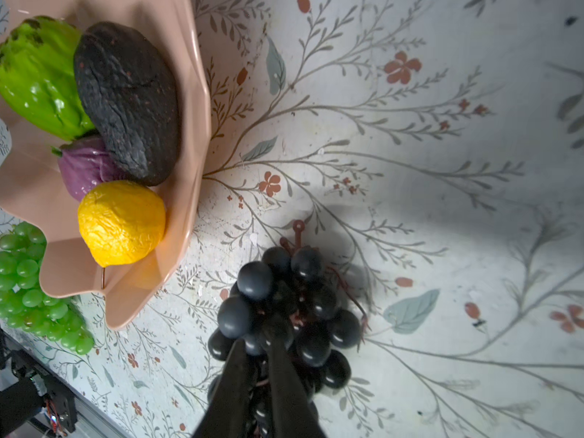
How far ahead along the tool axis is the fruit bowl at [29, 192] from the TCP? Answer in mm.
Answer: 142 millimetres
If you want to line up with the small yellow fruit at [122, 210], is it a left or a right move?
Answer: left
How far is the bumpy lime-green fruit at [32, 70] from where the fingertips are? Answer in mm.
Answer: 201 millimetres
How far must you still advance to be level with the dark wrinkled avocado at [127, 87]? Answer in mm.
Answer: 93 millimetres
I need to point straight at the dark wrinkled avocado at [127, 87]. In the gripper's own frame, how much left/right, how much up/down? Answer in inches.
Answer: 3.1 inches left, 3.4 inches up
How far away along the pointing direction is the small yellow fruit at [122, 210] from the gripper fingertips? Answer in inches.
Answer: 2.8 inches
